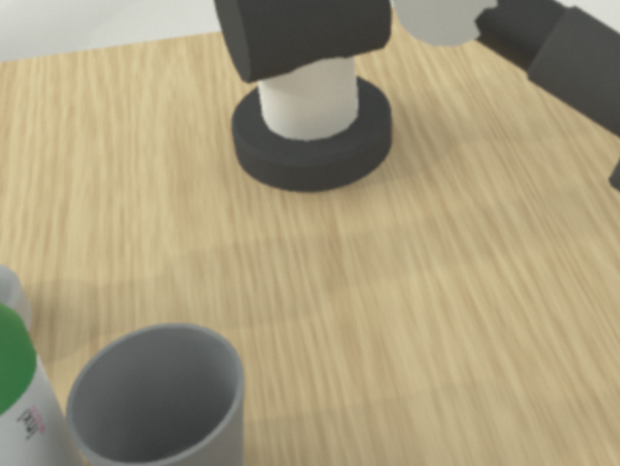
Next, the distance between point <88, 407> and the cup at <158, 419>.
About 59 millimeters
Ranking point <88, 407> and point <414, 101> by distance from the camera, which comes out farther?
Point <414, 101>
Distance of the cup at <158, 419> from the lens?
About 544 millimeters
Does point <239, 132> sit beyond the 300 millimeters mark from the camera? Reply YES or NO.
YES
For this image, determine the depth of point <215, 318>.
About 636 millimeters
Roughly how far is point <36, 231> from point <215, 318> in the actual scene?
About 178 millimeters
